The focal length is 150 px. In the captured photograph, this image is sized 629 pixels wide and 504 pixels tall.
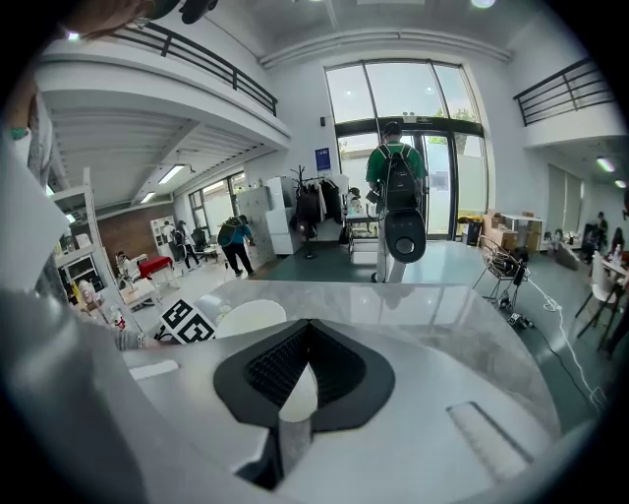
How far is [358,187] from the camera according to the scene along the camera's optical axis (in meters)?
3.076

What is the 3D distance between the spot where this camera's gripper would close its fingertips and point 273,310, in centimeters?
7.8

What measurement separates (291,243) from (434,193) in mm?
3271

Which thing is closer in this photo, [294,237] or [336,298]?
[336,298]

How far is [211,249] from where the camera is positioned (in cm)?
413.1

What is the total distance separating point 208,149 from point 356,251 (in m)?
3.797

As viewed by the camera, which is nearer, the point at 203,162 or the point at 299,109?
the point at 299,109

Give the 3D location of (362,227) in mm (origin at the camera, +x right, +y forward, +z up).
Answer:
(938, 2673, 355)

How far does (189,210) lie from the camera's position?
462.7 centimetres

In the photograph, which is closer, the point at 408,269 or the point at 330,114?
the point at 408,269

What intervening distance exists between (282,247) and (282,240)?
160 mm

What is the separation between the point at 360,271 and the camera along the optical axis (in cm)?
215.9

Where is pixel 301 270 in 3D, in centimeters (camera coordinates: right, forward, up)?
(-17.7, 245.0, -38.8)

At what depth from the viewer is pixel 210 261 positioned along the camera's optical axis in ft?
13.706

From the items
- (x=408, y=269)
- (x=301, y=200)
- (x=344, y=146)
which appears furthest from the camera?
(x=344, y=146)

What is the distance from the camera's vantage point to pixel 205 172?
3.696m

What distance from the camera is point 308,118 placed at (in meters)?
2.639

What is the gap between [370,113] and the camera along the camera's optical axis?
7.926ft

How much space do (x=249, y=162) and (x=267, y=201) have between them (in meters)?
1.344

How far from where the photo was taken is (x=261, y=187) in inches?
118.25

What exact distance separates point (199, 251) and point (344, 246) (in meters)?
4.668

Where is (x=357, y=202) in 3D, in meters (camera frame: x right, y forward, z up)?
(0.861, 2.688, 0.847)

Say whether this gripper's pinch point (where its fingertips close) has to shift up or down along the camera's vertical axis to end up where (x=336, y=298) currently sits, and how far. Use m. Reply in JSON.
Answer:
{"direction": "down", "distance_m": 0.134}

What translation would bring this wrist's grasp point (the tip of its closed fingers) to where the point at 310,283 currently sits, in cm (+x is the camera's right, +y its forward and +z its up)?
(-0.1, 53.4, -10.5)

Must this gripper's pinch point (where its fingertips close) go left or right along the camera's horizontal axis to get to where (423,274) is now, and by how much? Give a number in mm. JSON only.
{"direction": "right", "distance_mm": 1568}

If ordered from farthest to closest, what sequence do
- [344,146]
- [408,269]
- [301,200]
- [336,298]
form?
[344,146] → [301,200] → [408,269] → [336,298]

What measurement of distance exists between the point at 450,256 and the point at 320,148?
10.659ft
